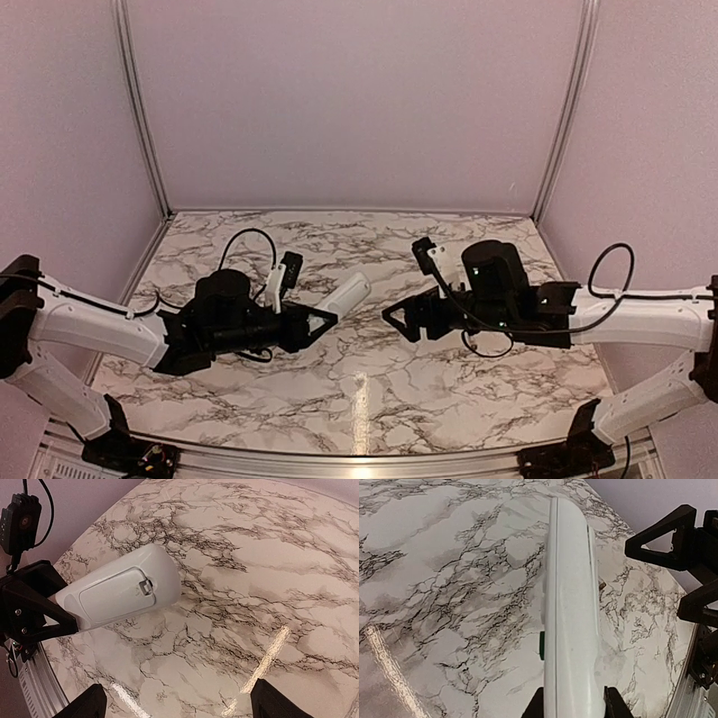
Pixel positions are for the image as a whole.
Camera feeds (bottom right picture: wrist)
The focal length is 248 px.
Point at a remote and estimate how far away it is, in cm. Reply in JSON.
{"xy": [571, 624], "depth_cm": 7.9}
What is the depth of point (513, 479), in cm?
47.5
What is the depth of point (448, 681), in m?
0.193
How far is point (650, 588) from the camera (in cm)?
51.9
